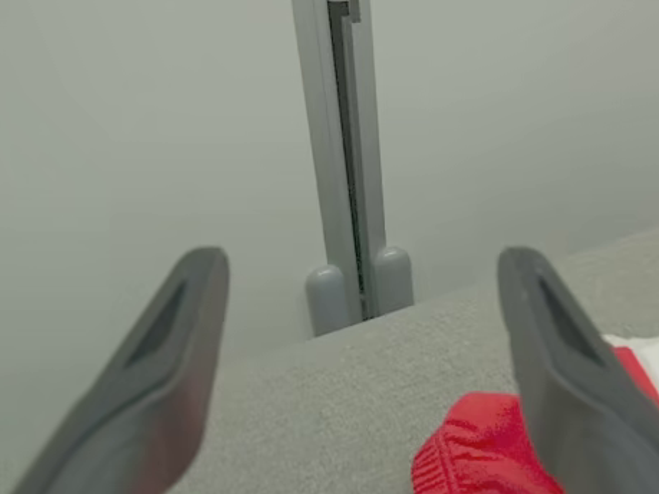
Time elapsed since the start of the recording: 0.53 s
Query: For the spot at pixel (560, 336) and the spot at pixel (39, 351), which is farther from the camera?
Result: the spot at pixel (39, 351)
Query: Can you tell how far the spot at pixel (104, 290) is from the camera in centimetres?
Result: 61.8 centimetres
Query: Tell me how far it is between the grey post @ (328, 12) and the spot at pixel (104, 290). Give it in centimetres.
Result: 30.4 centimetres
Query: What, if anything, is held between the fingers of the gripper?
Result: Nothing appears to be held between the gripper's fingers, which are apart.
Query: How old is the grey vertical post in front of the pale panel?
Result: The age of the post cannot be determined from the photo.
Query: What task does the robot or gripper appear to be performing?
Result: The task is not certain, but it may involve handling the red fabric item on the grey surface.
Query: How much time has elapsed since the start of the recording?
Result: 0.53 s
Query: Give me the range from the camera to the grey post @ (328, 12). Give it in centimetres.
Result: 58.2 centimetres
